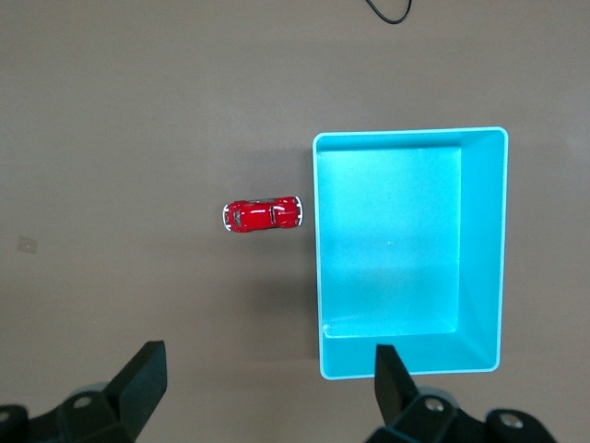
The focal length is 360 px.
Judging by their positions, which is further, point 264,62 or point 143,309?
point 143,309

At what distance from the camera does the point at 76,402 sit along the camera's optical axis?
0.104m

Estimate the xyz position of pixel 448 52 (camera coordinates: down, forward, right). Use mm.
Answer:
(-248, 515, 220)

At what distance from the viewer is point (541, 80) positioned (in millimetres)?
522

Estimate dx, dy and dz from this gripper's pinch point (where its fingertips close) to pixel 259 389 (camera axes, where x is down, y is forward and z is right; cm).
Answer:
(21.0, 41.1, -5.0)

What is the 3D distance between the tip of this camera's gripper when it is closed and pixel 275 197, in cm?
38.7

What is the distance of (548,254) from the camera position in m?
0.556

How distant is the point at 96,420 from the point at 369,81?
0.520 meters

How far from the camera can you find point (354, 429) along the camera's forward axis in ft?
1.924

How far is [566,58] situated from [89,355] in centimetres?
85.6

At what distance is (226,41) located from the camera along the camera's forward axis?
1.665ft

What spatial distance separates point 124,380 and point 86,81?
53.1 cm

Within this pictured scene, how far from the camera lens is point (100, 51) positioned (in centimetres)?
50.6

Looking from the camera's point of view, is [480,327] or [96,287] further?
[96,287]

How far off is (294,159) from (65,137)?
33.8cm

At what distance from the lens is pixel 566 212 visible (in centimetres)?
54.8

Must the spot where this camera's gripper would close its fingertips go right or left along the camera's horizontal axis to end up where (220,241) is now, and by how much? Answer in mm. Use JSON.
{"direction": "left", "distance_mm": 106}

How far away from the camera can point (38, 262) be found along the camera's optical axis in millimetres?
543

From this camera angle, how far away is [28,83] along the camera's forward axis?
51.0cm

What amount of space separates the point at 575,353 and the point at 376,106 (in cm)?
51.5

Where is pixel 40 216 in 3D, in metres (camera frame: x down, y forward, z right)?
(-0.010, 0.534, -0.389)

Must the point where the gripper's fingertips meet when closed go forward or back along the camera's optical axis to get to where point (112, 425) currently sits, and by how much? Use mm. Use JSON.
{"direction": "back", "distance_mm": 69}

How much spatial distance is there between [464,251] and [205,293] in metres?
0.402

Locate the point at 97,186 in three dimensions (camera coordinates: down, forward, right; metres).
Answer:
(-0.054, 0.531, -0.300)
